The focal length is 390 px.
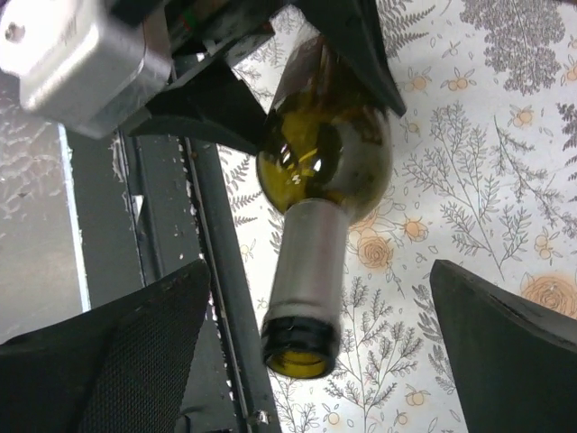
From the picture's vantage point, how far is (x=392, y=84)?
0.219m

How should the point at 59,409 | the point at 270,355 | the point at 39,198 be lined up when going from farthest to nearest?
1. the point at 39,198
2. the point at 270,355
3. the point at 59,409

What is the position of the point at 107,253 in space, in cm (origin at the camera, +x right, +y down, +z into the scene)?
(-17.1, 3.6, 38.7)

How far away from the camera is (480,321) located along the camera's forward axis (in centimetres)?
10.2

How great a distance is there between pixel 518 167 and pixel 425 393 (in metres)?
0.199

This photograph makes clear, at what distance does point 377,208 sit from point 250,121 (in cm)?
14.3

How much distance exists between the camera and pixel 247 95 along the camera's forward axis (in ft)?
0.834

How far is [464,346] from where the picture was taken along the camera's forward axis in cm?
11.4

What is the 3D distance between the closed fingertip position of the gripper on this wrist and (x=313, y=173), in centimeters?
5.0

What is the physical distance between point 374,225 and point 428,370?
12.4 centimetres

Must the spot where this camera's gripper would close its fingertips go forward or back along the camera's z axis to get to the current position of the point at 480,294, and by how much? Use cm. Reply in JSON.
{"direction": "back", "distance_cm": 4.6}

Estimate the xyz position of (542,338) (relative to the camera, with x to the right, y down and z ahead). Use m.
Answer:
(0.050, 0.024, 0.072)

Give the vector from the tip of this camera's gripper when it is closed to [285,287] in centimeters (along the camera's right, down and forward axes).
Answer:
(-1.4, 0.6, -0.5)

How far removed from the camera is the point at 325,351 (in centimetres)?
13.1

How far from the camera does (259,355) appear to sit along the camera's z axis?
337mm

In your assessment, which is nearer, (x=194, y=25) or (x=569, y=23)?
(x=194, y=25)

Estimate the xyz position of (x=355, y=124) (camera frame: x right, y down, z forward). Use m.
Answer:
(0.033, -0.045, 0.188)

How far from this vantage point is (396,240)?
0.322 metres

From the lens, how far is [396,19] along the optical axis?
1.173ft

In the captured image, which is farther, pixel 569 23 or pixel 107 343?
pixel 569 23

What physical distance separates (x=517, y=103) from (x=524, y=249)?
4.93 inches

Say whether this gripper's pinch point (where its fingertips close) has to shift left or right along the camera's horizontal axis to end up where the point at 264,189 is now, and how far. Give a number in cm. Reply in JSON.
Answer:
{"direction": "left", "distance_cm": 2.5}

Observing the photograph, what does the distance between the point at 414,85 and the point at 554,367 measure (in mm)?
317

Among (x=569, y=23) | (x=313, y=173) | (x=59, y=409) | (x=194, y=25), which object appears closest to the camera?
(x=59, y=409)

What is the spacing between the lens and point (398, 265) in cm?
31.8

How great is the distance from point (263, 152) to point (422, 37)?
0.238 m

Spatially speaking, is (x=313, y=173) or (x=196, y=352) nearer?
(x=313, y=173)
